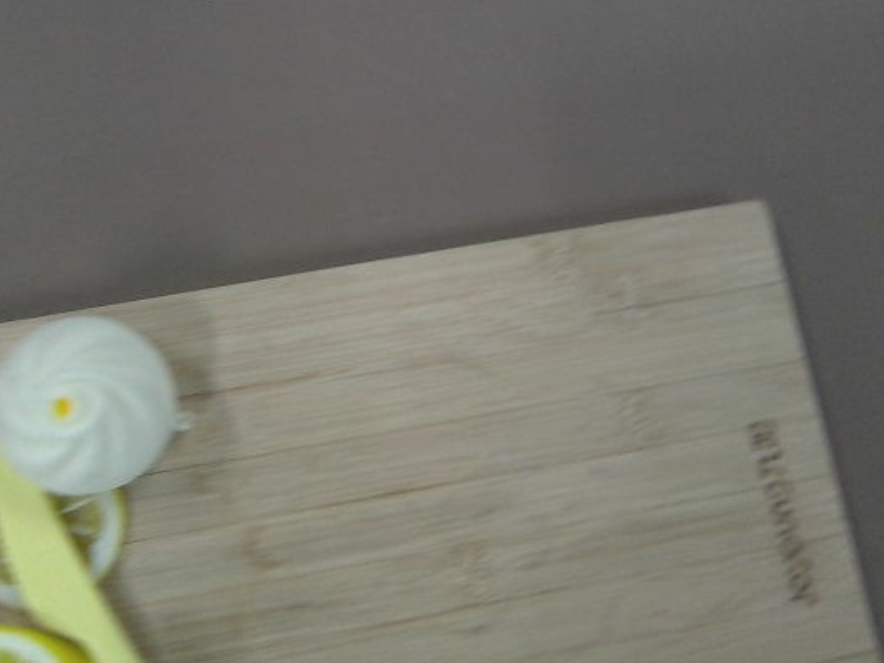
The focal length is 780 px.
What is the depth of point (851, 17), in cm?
31.8
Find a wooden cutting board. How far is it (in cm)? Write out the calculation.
Location: (528, 449)
Edge pixels: (130, 534), (822, 430)
Span in pixels = √((822 − 130)² + (534 − 430)²) = 700 px
Real span ≈ 24.9 cm
Distance = focal length × real span ÷ span in pixels = 780 × 24.9 ÷ 700 = 27.7 cm
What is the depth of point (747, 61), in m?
0.32
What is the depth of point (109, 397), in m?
0.23
